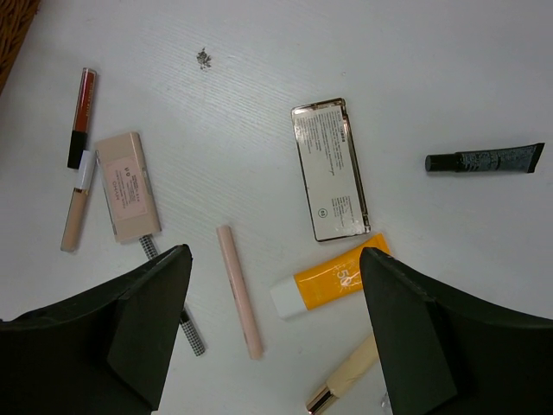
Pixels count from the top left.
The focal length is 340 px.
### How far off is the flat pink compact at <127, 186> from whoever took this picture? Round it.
roughly 33 centimeters

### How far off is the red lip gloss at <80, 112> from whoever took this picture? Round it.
roughly 34 centimeters

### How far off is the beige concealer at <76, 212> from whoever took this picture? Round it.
roughly 34 centimeters

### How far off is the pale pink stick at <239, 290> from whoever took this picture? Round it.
roughly 32 centimeters

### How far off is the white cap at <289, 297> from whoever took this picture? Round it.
roughly 31 centimeters

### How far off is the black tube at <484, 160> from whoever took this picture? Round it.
roughly 29 centimeters

